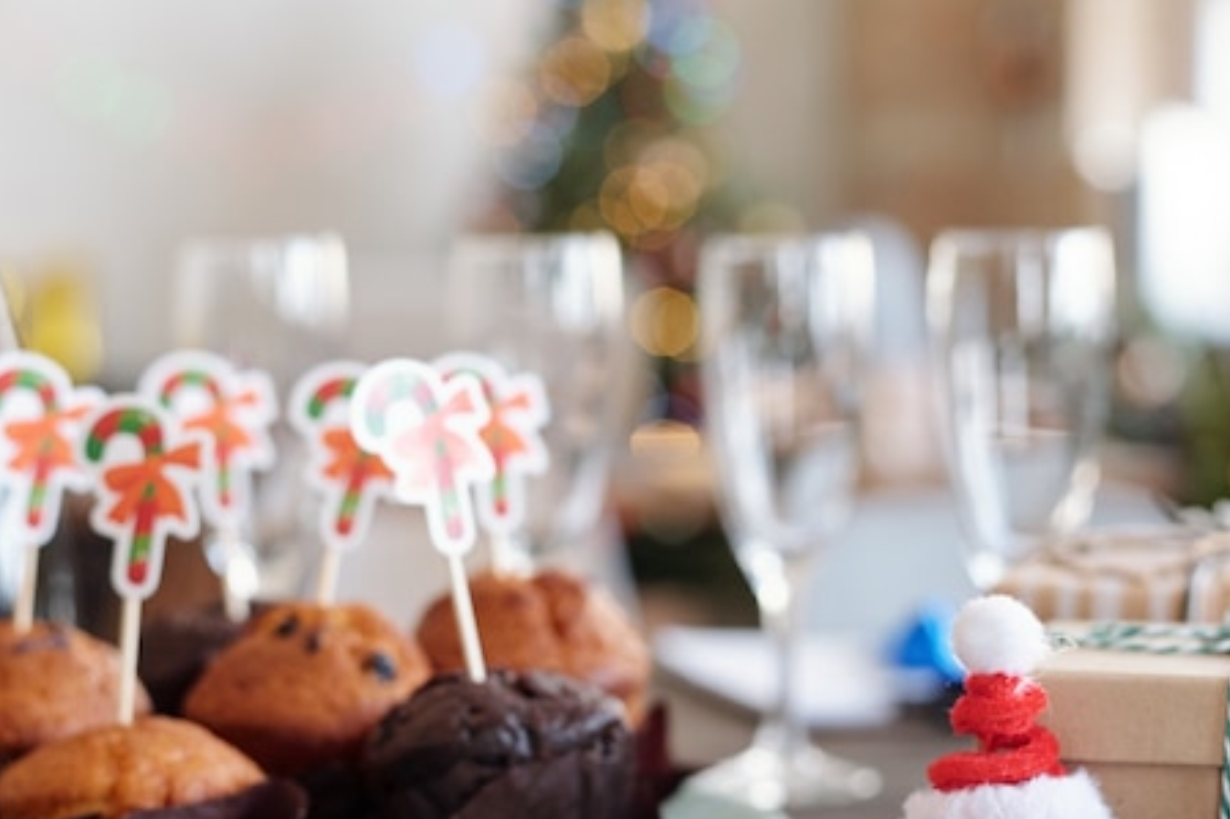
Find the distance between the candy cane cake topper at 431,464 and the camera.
Maybe 99.5 cm.

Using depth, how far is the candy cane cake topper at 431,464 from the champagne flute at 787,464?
~29.1 cm

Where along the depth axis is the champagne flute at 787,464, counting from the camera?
Close to 126.4 cm.

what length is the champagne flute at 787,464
Roughly 19.5 cm.

